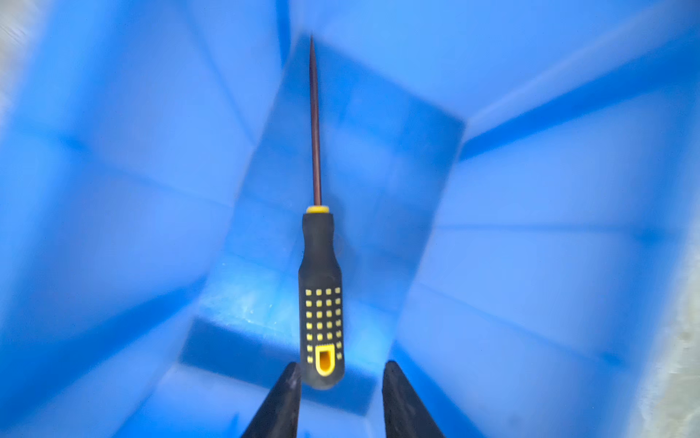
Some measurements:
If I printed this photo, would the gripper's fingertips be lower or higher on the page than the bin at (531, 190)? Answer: lower
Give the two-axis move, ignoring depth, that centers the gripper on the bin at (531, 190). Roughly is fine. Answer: right 8 centimeters, up 5 centimeters
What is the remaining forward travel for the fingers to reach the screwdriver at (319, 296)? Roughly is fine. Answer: 4 centimeters
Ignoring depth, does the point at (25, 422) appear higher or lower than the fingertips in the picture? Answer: lower
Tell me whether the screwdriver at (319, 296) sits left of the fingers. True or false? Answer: true
